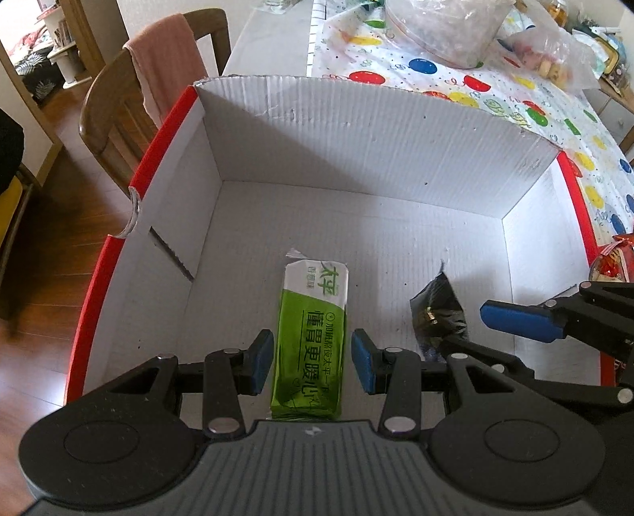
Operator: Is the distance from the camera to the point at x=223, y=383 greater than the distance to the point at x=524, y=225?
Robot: No
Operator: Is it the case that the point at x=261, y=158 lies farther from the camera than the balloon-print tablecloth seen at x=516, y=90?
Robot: No
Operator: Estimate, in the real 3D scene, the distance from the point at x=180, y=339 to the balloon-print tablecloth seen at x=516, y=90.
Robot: About 23.7 inches
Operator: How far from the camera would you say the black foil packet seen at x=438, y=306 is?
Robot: About 6.7 inches
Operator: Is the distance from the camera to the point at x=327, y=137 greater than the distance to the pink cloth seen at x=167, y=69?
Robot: No
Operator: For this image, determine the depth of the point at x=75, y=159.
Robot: About 50.6 inches
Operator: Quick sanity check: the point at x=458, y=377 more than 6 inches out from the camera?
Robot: No
